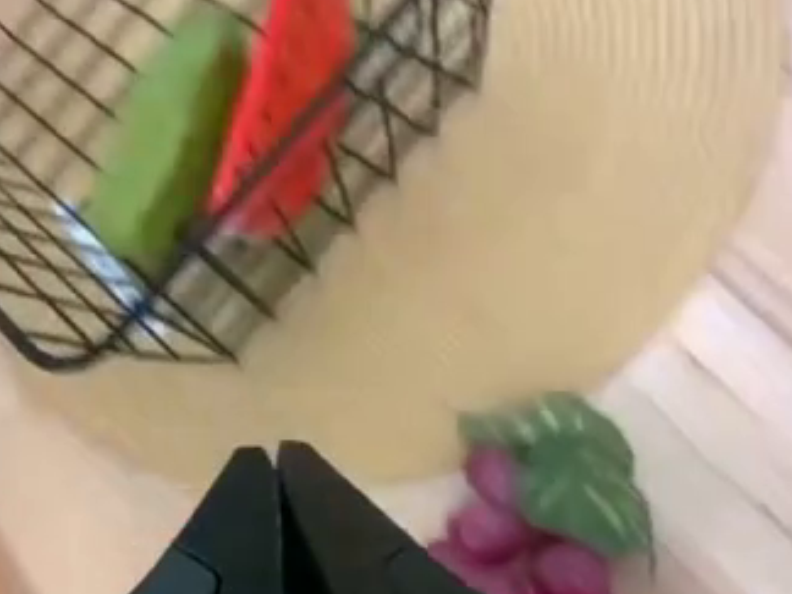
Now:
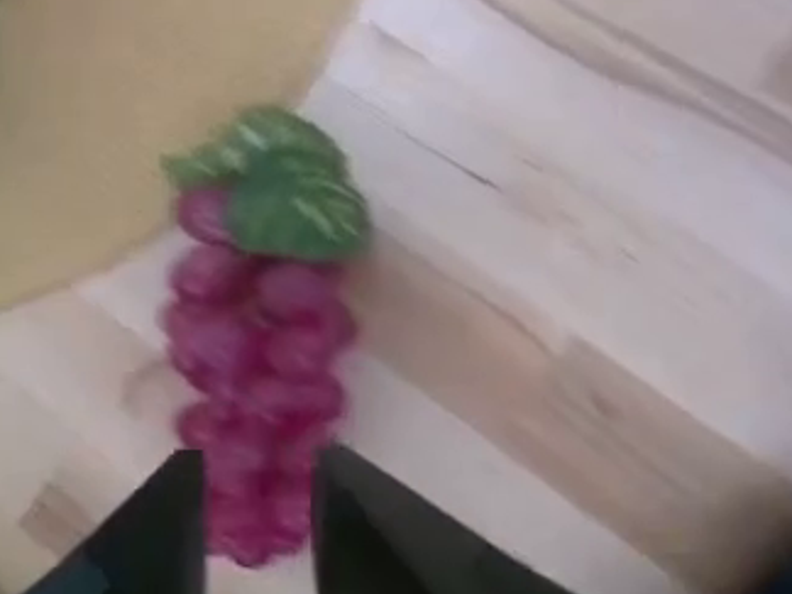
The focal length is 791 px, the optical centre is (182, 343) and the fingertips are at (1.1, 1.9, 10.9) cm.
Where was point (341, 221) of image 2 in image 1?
[631, 522]
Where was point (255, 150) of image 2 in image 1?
[547, 428]
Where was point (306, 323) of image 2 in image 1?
out of view
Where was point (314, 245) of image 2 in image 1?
[602, 537]
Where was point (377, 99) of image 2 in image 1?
[676, 414]
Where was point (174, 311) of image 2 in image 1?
[446, 550]
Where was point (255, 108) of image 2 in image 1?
[559, 394]
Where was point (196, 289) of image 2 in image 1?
[474, 543]
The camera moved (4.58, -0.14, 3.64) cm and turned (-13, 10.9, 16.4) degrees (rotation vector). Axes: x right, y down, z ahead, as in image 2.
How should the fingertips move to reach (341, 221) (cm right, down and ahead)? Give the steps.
Match in image 1: (631, 522)
Lens distortion: small
Corrected for the turn = (631, 522) rotated by (13, -10.9, -16.4) degrees = (452, 233)
Disparity in x = 452 - 341 = 111 px
Pixels from centre = 452 - 182 = 270 px
Depth = (focal length * move right - pixels from centre * move ahead) / disparity = (791 * 4.58 - 270 * 3.64) / 111 = (3622.78 - 982.8) / 111 = 2639.98 / 111 = 23.8 cm
Right of the camera = (x - centre x) * depth / focal length = (341 - 182) * 23.8 / 791 = 4.8 cm
Down from the camera = (y - centre y) * depth / focal length = (221 - 343) * 23.8 / 791 = -3.7 cm
From the fingertips = (right, down, depth) - fingertips = (4.8, -3.7, 23.8) - (1.1, 1.9, 10.9) = (3.7, -5.6, 12.9) cm
Between the fingers? no
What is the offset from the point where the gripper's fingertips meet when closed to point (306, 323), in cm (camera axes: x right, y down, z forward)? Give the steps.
Match in image 1: out of view, so can't triangulate
Depth ~ 22.5 cm
Right of the camera = (x - centre x) * depth / focal length = (306 - 182) * 22.5 / 791 = 3.5 cm
Down from the camera = (y - centre y) * depth / focal length = (323 - 343) * 22.5 / 791 = -0.6 cm
From the fingertips = (right, down, depth) - fingertips = (3.5, -0.6, 22.5) - (1.1, 1.9, 10.9) = (2.4, -2.5, 11.6) cm
Between the fingers? no
